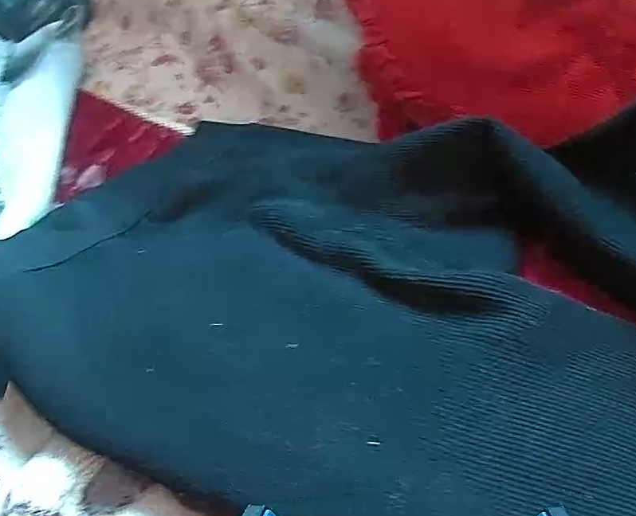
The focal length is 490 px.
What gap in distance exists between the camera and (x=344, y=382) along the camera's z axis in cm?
16.9

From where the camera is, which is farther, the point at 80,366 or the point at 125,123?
the point at 125,123

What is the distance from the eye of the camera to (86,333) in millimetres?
209

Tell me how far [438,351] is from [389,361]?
18 mm

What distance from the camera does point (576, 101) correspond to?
26.7cm

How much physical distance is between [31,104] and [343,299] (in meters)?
0.412

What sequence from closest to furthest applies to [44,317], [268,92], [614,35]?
[44,317]
[614,35]
[268,92]

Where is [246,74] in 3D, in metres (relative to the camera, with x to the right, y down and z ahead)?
(-0.083, -0.208, 0.520)

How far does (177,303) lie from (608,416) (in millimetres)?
183

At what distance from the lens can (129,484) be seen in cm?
16.0

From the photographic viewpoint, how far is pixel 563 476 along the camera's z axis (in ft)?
0.409

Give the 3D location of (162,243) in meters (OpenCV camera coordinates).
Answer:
(-0.087, -0.012, 0.267)

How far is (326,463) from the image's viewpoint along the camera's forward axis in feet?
0.472

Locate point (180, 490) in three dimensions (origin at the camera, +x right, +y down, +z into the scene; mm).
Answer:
(-49, 74, 147)

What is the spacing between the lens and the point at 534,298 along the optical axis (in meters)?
0.174

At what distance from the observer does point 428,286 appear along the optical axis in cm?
18.9

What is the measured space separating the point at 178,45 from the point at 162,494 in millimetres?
577

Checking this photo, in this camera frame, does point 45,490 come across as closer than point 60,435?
Yes

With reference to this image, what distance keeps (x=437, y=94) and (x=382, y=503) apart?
274 mm

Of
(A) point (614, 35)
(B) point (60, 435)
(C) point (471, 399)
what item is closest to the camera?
(C) point (471, 399)

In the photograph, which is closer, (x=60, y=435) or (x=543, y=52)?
(x=60, y=435)

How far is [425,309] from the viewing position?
18.9 centimetres
